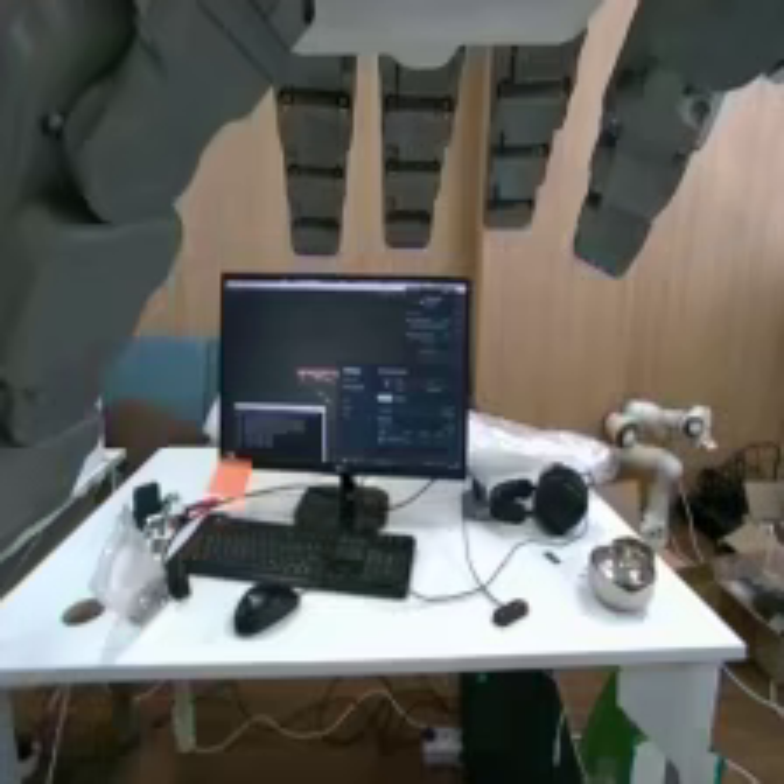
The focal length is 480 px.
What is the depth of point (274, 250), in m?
2.586
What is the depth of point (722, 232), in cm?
270.4
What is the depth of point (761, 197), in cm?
270.1
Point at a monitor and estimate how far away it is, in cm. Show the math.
Pixel: (344, 376)
Opposite edges: (222, 393), (467, 393)
Span in pixels = 467 - 222 = 245 px
True span ≈ 53.3 cm
Depth = focal length · true span / span in pixels = 480 · 53.3 / 245 = 104.4 cm
